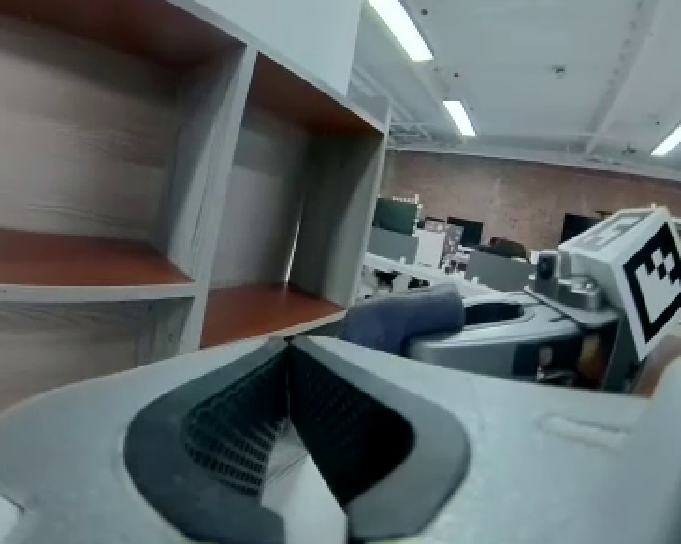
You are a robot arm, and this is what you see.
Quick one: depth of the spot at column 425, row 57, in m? 1.834 m.
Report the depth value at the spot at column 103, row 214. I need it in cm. 22.6 cm.
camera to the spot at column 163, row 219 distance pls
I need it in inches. 9.9 in.
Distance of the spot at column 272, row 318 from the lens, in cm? 34.3 cm.
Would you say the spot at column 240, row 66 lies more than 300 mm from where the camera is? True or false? False.
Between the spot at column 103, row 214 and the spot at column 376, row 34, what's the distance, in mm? 3019 mm.
